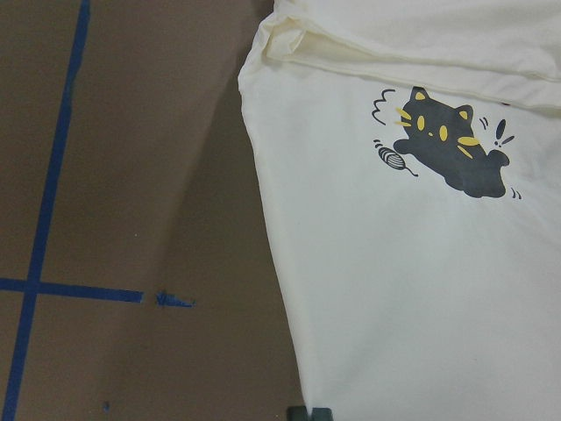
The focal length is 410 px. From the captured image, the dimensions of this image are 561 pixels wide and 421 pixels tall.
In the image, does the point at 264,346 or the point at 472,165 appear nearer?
the point at 264,346

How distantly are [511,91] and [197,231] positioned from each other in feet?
1.330

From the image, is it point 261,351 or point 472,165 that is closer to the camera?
point 261,351

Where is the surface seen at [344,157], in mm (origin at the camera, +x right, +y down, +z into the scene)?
(66, -58, 429)

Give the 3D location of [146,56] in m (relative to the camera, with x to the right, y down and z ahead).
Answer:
(-0.128, -0.150, 0.390)

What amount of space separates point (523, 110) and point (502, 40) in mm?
89

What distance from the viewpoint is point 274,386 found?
40.0cm

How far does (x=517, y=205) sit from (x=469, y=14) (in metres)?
0.234

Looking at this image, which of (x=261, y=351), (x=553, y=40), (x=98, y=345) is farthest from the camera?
(x=553, y=40)

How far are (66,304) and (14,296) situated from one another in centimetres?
4.2

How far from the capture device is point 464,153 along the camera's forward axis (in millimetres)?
467

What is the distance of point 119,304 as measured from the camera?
36.8 centimetres

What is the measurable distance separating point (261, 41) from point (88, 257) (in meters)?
0.265

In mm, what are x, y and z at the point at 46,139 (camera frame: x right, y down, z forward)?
(-209, -66, 362)

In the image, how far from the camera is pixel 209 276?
1.282ft

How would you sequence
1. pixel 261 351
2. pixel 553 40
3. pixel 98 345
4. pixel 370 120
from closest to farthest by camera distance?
pixel 98 345
pixel 261 351
pixel 370 120
pixel 553 40

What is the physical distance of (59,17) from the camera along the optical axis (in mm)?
372

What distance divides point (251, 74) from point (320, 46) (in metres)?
0.085

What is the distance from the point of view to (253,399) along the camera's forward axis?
394 mm

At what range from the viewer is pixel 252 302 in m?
0.400

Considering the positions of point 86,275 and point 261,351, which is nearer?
point 86,275

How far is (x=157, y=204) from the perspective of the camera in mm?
383

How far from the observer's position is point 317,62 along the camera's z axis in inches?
17.03
